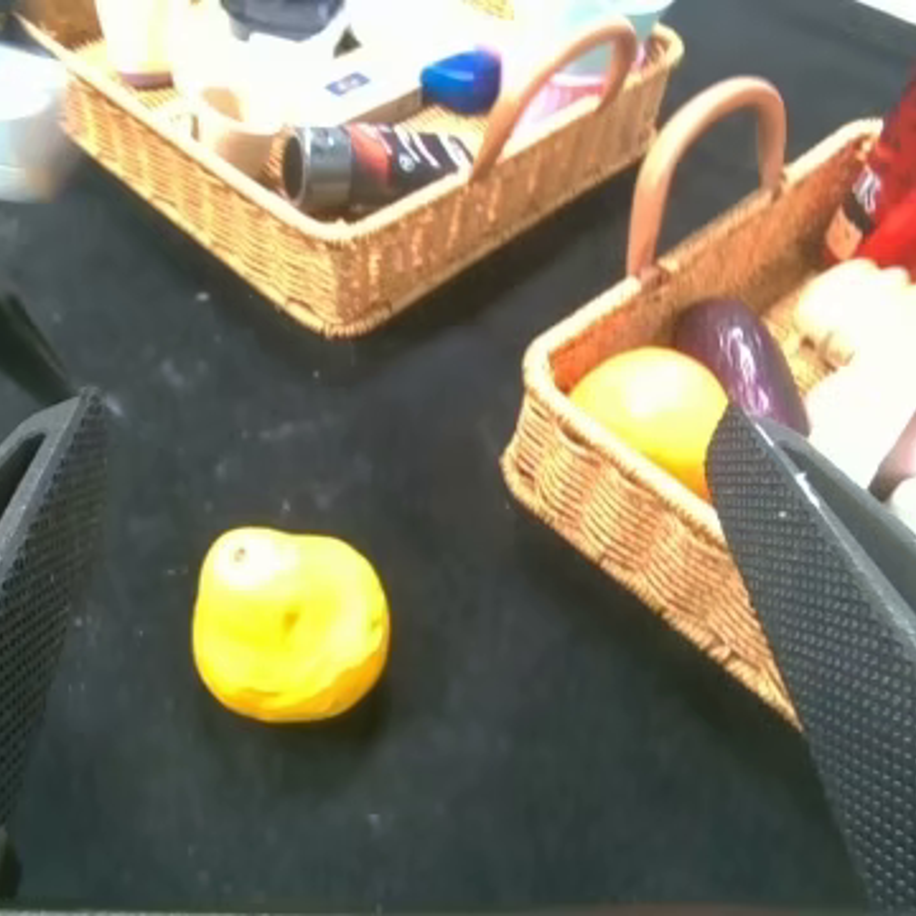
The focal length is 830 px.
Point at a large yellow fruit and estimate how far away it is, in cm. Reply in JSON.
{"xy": [291, 614], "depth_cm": 27.4}
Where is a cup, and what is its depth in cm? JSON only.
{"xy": [235, 125], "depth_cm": 50.7}
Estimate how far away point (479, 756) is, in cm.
30.7
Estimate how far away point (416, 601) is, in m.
0.347
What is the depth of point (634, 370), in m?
0.328
